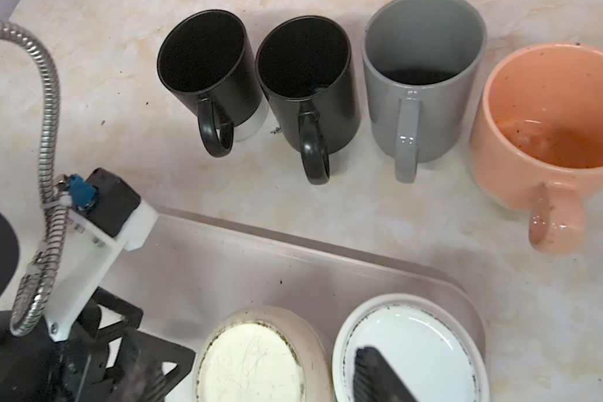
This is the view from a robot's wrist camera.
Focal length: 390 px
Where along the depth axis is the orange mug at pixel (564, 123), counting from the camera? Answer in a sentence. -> It's about 304 millimetres away.
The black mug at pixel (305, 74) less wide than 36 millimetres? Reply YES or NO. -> NO
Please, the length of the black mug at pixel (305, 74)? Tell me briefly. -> Best guess, 136 millimetres.
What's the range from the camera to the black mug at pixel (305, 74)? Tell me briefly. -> Somewhere near 377 millimetres.
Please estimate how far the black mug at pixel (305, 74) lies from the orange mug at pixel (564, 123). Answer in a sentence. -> I get 213 millimetres.
